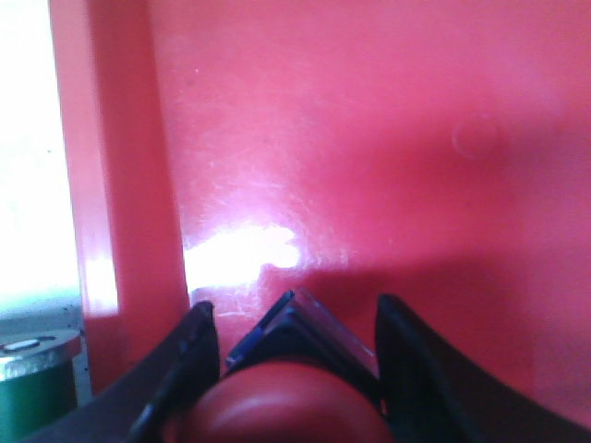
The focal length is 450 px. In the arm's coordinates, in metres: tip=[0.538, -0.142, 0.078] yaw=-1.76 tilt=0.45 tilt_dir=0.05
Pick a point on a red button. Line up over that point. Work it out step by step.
Red button: at (282, 404)
Spot straight below the gripper: (304, 335)
Offset right in the picture ≈ -0.001 m
Offset up in the picture ≈ -0.007 m
Picture right, in the arm's axes = (cos(yaw), sin(yaw)) = (cos(-1.76), sin(-1.76)) = (-0.188, -0.982)
Picture up, in the arm's axes = (-sin(yaw), cos(yaw)) = (0.982, -0.188)
Move = offset right × picture right + offset up × picture up = -0.001 × (-0.188, -0.982) + (-0.007) × (0.982, -0.188) = (-0.007, 0.002) m
Target = tip + move = (0.538, -0.142) + (-0.007, 0.002) = (0.531, -0.140) m
Distance to move = √((-0.007)² + 0.002²) = 0.007 m
Lined up before moving (within 0.02 m)? 0.007 < 0.02, so yes
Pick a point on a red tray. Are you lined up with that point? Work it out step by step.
Red tray: at (370, 139)
Spot straight below the gripper: (304, 335)
Offset right in the picture ≈ 0.021 m
Offset up in the picture ≈ 0.061 m
Picture right, in the arm's axes = (cos(yaw), sin(yaw)) = (cos(-1.76), sin(-1.76)) = (-0.188, -0.982)
Picture up, in the arm's axes = (-sin(yaw), cos(yaw)) = (0.982, -0.188)
Move = offset right × picture right + offset up × picture up = 0.021 × (-0.188, -0.982) + 0.061 × (0.982, -0.188) = (0.056, -0.032) m
Target = tip + move = (0.538, -0.142) + (0.056, -0.032) = (0.594, -0.174) m
Distance to move = √(0.056² + (-0.032)²) = 0.064 m
Lined up (within 0.02 m)? 0.064 ≥ 0.02, so no
